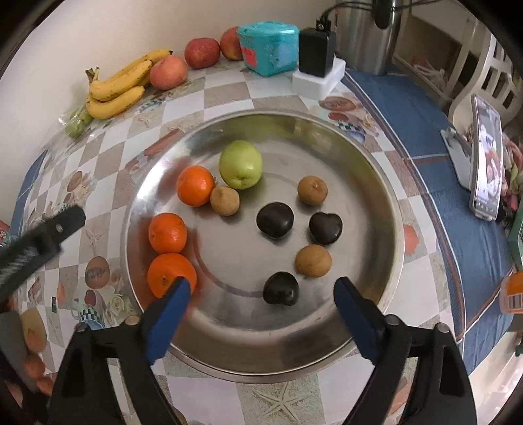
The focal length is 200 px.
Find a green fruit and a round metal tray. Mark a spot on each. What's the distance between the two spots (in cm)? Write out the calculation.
Green fruit: pixel (240, 160), depth ≈ 15.5 cm
Round metal tray: pixel (229, 335), depth ≈ 13.7 cm
Offset in the image plane ≈ 13.8 cm
Depth offset = 15.5 - 13.7 = 1.8 cm
Total distance = √(offset in the image plane² + depth offset²) = √(13.8² + 1.8²) = 13.9 cm
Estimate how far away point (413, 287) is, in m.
0.134
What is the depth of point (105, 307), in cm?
15.4
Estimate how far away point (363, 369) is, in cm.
11.7
